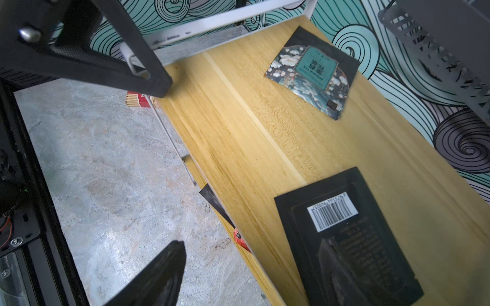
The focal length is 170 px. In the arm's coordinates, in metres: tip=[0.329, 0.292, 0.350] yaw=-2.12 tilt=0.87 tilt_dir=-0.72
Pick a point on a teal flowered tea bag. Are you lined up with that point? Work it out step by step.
Teal flowered tea bag: pixel (311, 77)
Going straight down, the gripper lands at: (246, 246)
Gap right in the picture ≈ 0.062 m
Gap up in the picture ≈ 0.136 m
Picture right, in the arm's axes = (cos(yaw), sin(yaw)) = (cos(-2.12), sin(-2.12)) = (-0.522, -0.853)
Picture up, in the arm's axes = (-sin(yaw), cos(yaw)) = (0.853, -0.522)
Move = gap right × picture right + gap up × picture up = 0.062 × (-0.522, -0.853) + 0.136 × (0.853, -0.522) = (0.084, -0.124) m
Goal = tip + move = (0.329, 0.292) + (0.084, -0.124) = (0.413, 0.168) m
Length of the move = √(0.084² + (-0.124)²) = 0.150 m
Lined up (within 0.02 m)? 0.150 ≥ 0.02, so no
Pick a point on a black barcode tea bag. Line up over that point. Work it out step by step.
Black barcode tea bag: pixel (345, 225)
Going straight down, the gripper lands at: (246, 246)
Gap right in the picture ≈ 0.070 m
Gap up in the picture ≈ 0.012 m
Picture right, in the arm's axes = (cos(yaw), sin(yaw)) = (cos(-2.12), sin(-2.12)) = (-0.522, -0.853)
Picture up, in the arm's axes = (-sin(yaw), cos(yaw)) = (0.853, -0.522)
Move = gap right × picture right + gap up × picture up = 0.070 × (-0.522, -0.853) + 0.012 × (0.853, -0.522) = (-0.026, -0.066) m
Goal = tip + move = (0.329, 0.292) + (-0.026, -0.066) = (0.303, 0.226) m
Length of the move = √((-0.026)² + (-0.066)²) = 0.071 m
Lined up to begin with (within 0.02 m)? 0.071 ≥ 0.02, so no
